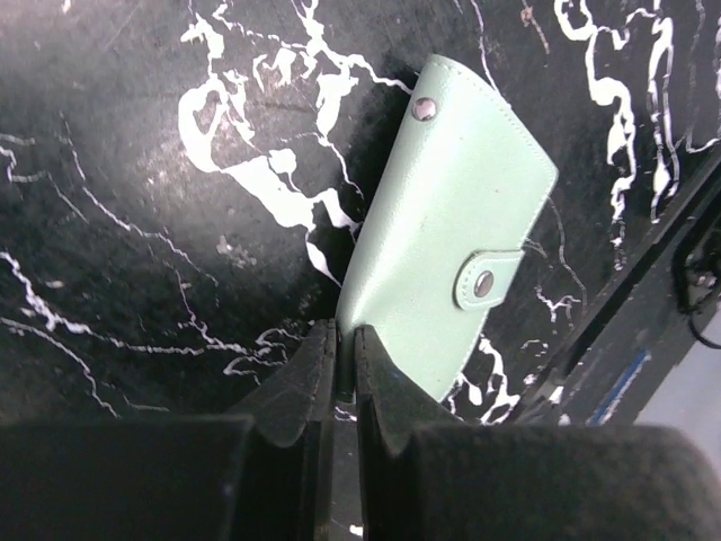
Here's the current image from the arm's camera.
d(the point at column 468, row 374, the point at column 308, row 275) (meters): 0.11
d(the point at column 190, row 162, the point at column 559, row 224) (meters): 0.17
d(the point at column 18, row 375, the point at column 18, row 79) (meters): 0.07
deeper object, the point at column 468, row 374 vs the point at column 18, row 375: point at column 468, row 374
